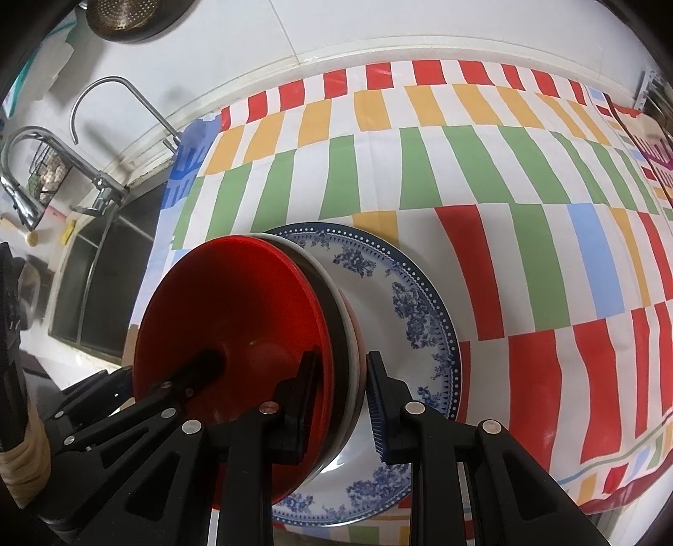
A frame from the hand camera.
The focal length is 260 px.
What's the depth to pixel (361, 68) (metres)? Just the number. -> 0.260
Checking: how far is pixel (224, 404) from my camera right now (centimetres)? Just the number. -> 13.6
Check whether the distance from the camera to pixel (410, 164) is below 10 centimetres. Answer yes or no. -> No
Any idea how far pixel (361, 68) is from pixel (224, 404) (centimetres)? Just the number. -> 40.7
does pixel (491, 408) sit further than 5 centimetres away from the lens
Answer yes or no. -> Yes
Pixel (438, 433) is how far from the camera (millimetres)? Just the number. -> 63
